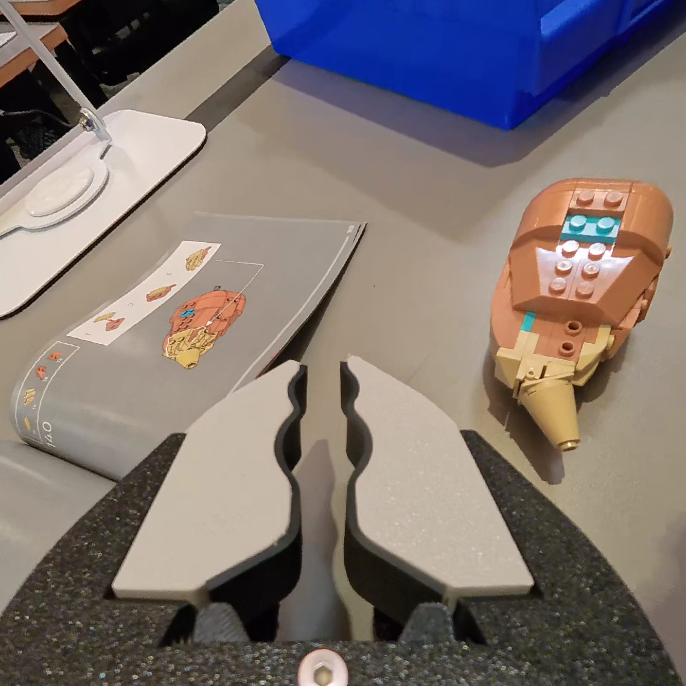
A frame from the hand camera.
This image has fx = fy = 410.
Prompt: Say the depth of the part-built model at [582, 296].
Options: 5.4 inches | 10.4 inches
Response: 5.4 inches

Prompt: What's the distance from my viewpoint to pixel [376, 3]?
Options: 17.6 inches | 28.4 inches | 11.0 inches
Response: 11.0 inches

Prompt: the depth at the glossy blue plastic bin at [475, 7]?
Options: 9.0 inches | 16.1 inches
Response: 9.0 inches

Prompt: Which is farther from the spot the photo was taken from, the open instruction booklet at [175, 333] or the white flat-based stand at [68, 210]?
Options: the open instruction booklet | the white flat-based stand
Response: the white flat-based stand

